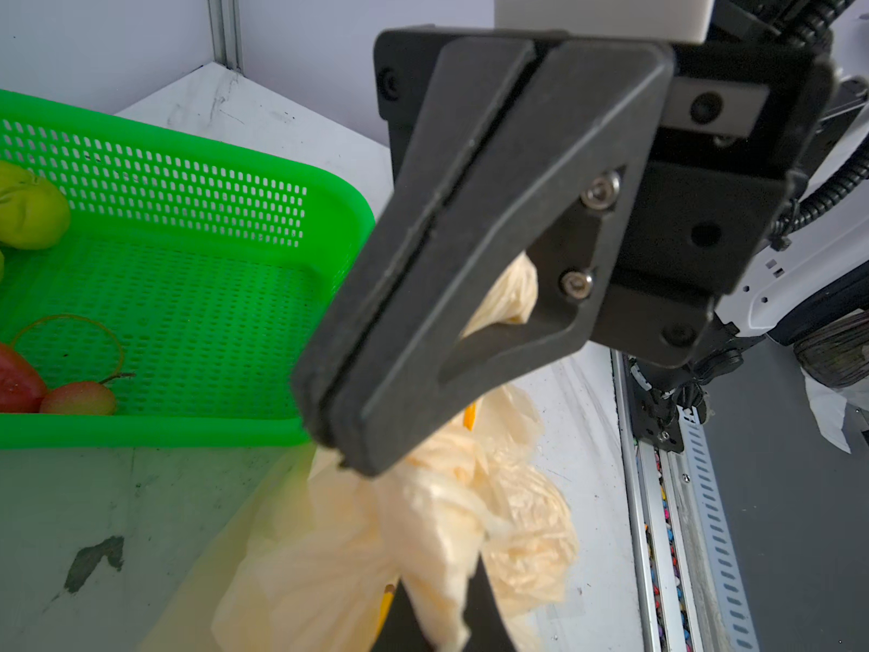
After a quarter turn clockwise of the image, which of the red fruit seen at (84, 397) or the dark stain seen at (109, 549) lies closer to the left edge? The dark stain.
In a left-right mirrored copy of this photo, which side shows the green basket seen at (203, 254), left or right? Right.
